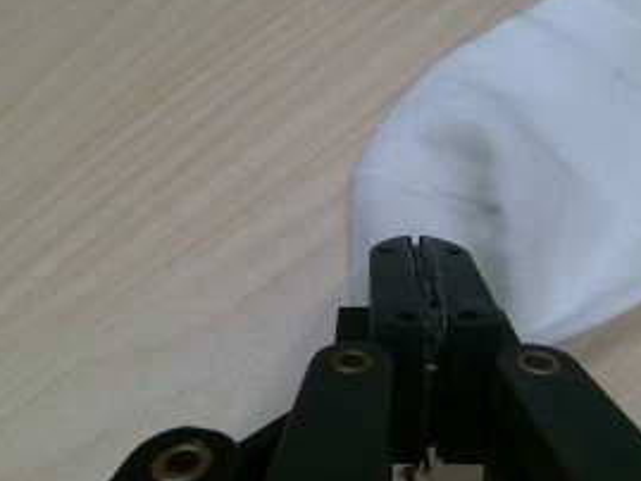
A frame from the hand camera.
closest to cam between the surface at 415,272 and the surface at 170,225?
The surface at 415,272
From where this photo was taken, how far away is the surface at 125,132 in inches?
6.1 inches
I want to know how far the surface at 449,222 is from the camera. Report lengths in inches.
4.2 inches
